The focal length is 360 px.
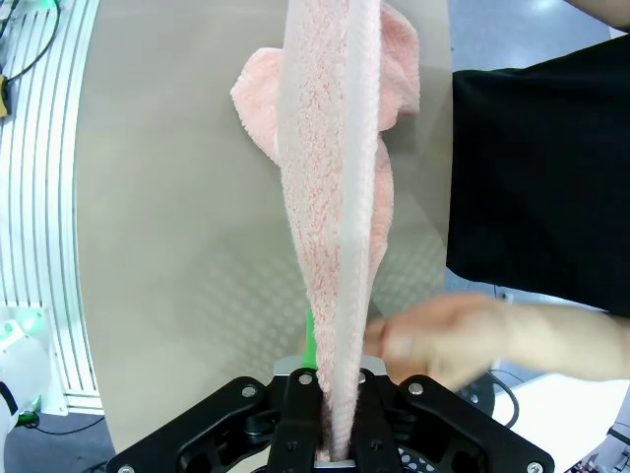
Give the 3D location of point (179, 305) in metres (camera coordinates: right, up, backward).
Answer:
(-0.197, -0.090, -0.483)

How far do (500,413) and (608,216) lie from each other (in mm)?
623

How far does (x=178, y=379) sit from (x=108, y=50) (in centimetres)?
50.4

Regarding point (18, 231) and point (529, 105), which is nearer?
point (529, 105)

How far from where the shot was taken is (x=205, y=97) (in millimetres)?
454

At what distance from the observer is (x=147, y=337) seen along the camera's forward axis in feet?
1.55

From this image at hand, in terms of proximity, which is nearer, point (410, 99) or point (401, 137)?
point (410, 99)

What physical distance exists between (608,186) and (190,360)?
61.6 cm

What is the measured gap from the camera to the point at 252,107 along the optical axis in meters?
0.45

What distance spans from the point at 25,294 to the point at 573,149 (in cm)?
92.6

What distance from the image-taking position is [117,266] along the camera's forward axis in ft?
1.47

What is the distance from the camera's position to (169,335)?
0.48 m

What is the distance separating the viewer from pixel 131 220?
0.45 meters

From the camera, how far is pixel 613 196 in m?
0.31

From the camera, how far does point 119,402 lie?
471 mm

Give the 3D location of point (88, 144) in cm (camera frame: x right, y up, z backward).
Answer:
(-31.8, 13.8, -41.3)

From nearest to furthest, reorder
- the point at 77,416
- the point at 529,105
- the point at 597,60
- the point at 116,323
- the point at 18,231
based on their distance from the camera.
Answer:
the point at 597,60, the point at 529,105, the point at 116,323, the point at 18,231, the point at 77,416

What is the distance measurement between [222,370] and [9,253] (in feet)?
1.56

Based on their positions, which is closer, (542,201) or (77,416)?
(542,201)

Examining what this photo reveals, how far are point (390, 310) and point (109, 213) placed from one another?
18.26 inches

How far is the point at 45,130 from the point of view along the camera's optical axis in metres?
0.50

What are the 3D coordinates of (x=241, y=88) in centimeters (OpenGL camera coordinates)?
(-10.2, 21.1, -44.9)

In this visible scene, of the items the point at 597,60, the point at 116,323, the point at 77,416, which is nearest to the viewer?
the point at 597,60
